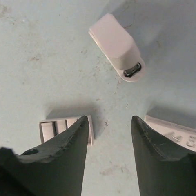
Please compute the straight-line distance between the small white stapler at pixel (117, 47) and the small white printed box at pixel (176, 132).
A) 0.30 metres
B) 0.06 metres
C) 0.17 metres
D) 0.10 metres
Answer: D
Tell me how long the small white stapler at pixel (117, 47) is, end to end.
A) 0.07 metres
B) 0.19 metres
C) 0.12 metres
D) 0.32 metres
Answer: A
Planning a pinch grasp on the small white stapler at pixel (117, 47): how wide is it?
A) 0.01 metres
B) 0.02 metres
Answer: B
